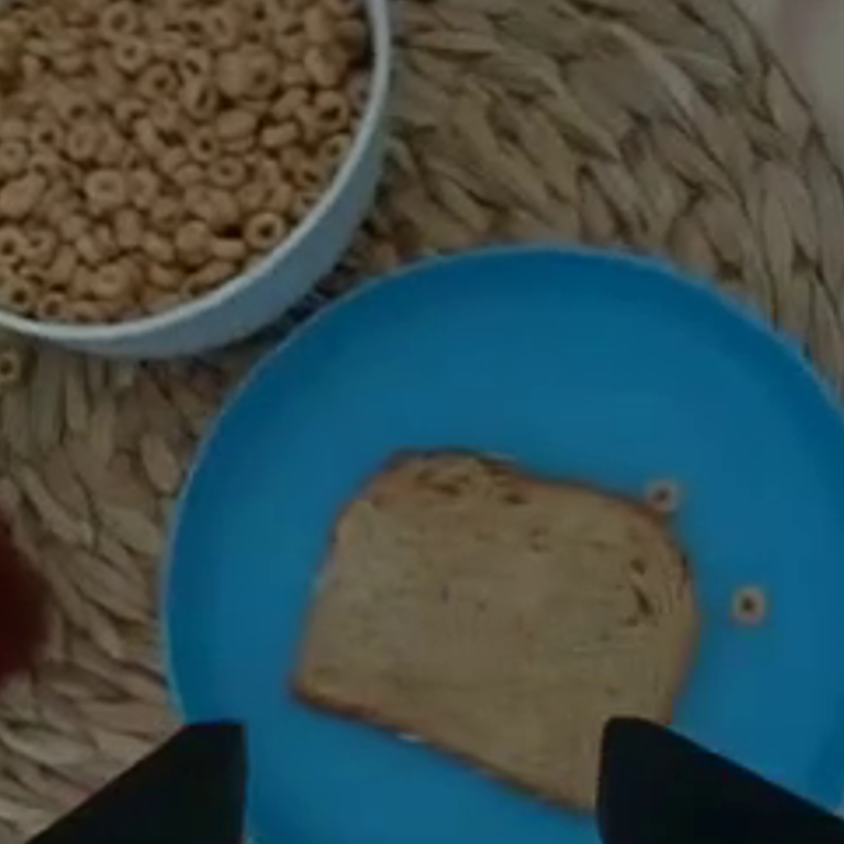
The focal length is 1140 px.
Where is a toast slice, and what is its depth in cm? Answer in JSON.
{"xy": [502, 614], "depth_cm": 32.5}
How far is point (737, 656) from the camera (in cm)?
31.4
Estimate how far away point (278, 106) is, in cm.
32.2
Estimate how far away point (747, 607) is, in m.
0.317
